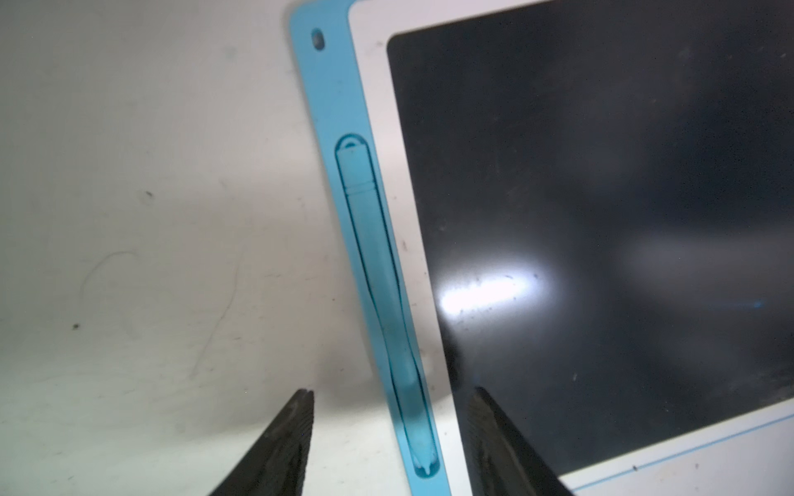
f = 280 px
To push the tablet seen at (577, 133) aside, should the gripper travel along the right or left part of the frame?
right
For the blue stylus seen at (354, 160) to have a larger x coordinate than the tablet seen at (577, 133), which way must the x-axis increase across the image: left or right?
left
